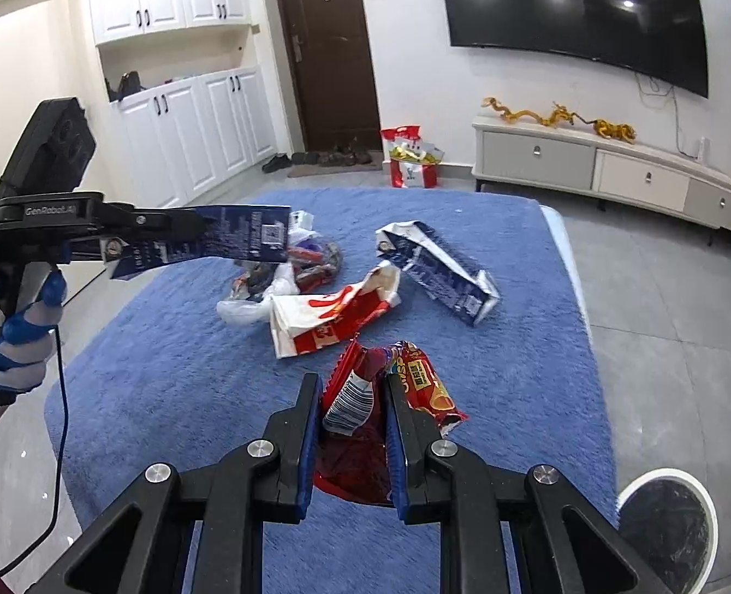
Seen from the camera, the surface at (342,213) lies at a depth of 0.546 m.
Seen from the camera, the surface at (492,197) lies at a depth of 0.527 m.
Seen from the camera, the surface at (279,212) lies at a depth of 0.212 m.
